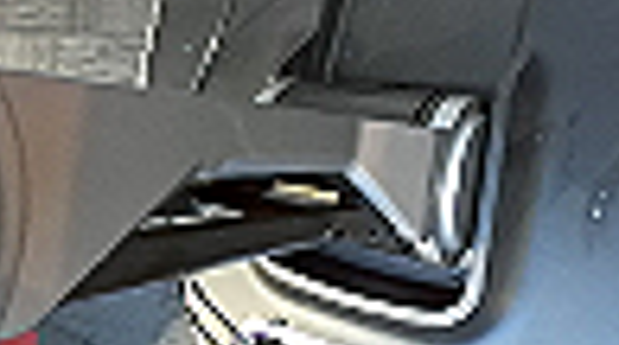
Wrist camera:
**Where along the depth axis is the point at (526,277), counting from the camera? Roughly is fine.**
40 cm

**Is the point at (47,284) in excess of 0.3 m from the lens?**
no

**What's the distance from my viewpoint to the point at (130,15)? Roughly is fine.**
103 cm

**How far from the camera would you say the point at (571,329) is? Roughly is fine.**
38 cm

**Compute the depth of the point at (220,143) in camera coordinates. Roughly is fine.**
21 cm

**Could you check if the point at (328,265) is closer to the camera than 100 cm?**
yes

